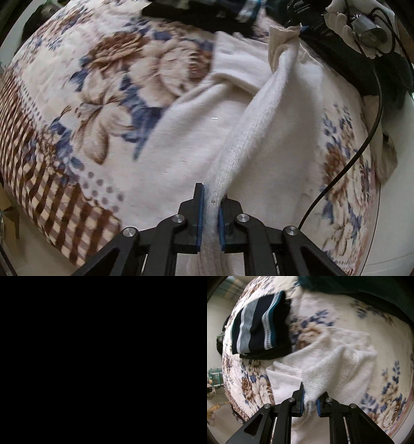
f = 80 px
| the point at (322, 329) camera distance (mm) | 229 |
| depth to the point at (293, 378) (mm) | 240 |
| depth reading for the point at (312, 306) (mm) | 233 |
